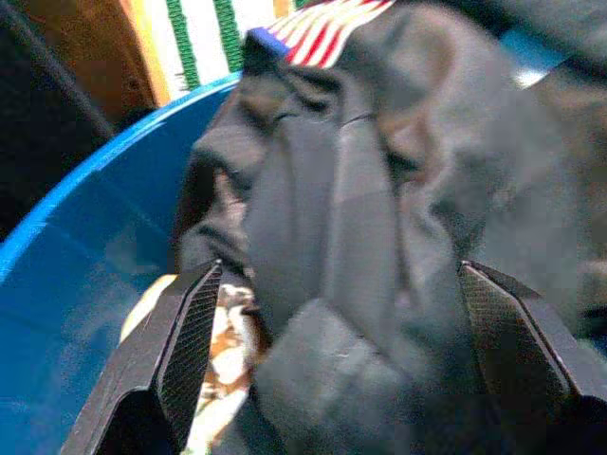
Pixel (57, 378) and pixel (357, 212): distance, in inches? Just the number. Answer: 7
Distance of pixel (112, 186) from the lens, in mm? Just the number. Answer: 231
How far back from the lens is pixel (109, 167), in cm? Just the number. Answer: 23
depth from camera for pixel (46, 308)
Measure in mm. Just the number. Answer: 198
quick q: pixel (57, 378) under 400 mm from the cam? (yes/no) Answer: Yes.
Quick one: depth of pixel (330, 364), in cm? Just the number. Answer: 10
